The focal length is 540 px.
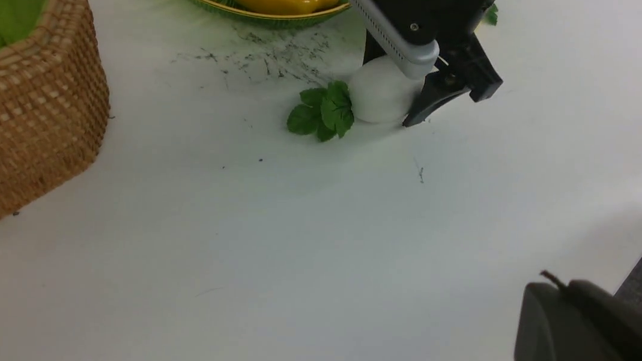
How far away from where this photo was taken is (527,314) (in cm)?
10.7

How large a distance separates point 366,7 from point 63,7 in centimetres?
18.5

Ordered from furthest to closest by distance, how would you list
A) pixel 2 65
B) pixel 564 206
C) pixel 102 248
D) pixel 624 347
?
pixel 564 206 → pixel 102 248 → pixel 2 65 → pixel 624 347

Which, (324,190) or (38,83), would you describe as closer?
(38,83)

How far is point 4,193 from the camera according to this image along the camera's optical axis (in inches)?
14.75

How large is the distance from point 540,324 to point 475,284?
0.35 meters

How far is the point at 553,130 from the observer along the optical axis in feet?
1.74

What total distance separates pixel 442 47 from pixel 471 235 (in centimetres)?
16.9

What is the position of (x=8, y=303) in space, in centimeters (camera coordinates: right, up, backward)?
(-19.7, -7.8, -35.5)

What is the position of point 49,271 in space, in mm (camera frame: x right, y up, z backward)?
(-179, -61, -370)

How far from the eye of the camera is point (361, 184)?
45.9 centimetres

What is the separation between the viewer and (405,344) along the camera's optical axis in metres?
0.39

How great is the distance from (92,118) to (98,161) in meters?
0.04

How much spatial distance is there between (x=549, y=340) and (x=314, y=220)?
34.3cm

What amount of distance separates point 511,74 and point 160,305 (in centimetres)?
41.6

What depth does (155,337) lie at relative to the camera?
1.178ft

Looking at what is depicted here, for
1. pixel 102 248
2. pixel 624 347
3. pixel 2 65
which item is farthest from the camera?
pixel 102 248

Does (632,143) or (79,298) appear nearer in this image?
(79,298)

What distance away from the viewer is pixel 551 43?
1.977 ft

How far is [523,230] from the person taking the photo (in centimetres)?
46.5

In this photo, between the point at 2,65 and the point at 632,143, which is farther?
the point at 632,143

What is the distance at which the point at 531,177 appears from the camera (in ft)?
1.64

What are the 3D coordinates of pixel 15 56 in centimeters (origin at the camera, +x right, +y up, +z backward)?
(-17.2, 7.0, -31.7)
